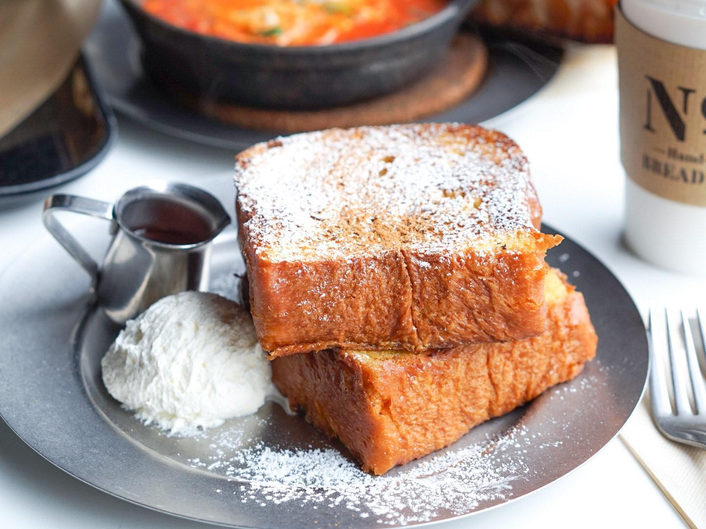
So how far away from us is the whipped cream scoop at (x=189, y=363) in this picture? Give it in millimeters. The depth of the whipped cream scoop at (x=189, y=363) is 456 millimeters.
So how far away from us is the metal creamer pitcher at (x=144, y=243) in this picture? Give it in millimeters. The depth of the metal creamer pitcher at (x=144, y=243) is 485 millimeters.
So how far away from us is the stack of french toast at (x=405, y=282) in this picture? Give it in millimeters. The depth of the stack of french toast at (x=405, y=282) is 431 millimeters.
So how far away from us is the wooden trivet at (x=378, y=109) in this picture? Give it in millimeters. The depth of the wooden trivet at (x=378, y=109) is 654 millimeters.
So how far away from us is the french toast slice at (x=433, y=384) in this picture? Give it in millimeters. The depth of the french toast slice at (x=433, y=384) is 441 millimeters.
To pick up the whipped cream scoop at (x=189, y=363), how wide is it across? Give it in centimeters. In reality, the whipped cream scoop at (x=189, y=363) is 6.0 centimeters wide.
